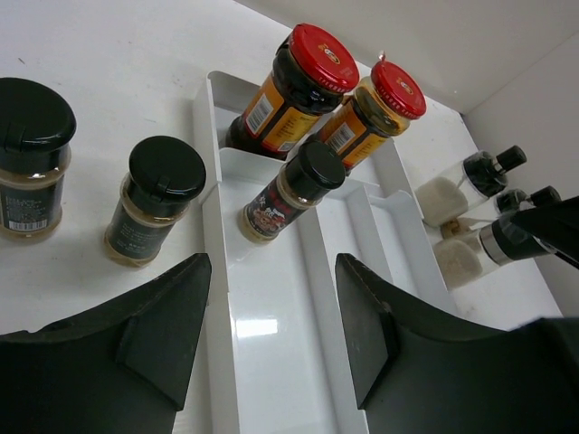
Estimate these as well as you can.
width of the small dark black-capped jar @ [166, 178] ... 37 millimeters
